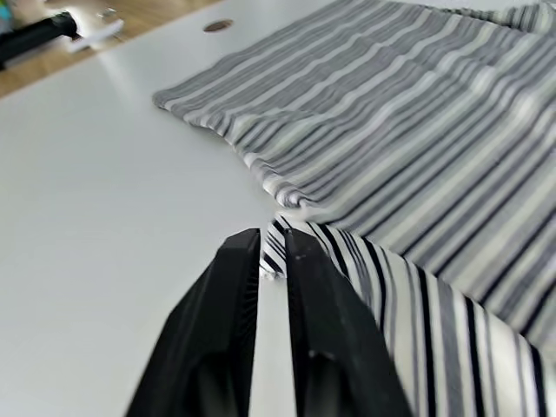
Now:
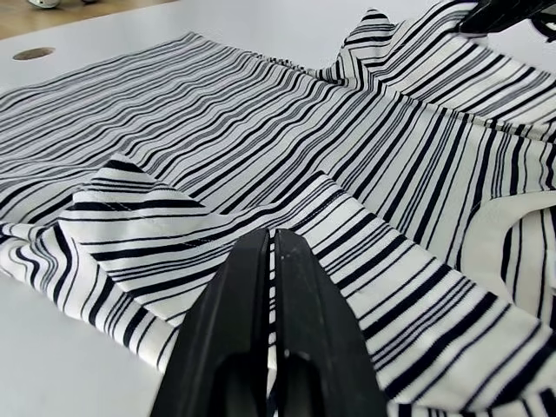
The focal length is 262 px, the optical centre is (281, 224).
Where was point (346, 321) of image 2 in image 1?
on the gripper
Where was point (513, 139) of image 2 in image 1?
out of view
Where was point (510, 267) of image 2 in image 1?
out of view
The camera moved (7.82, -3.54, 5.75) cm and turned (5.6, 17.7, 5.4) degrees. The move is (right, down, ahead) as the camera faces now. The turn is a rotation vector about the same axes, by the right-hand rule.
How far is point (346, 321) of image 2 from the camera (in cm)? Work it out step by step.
In image 1: it moves with the camera, so can't triangulate
Depth ~ 5.9 cm
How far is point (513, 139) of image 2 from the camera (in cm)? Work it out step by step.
In image 1: out of view, so can't triangulate
Depth ~ 20.8 cm
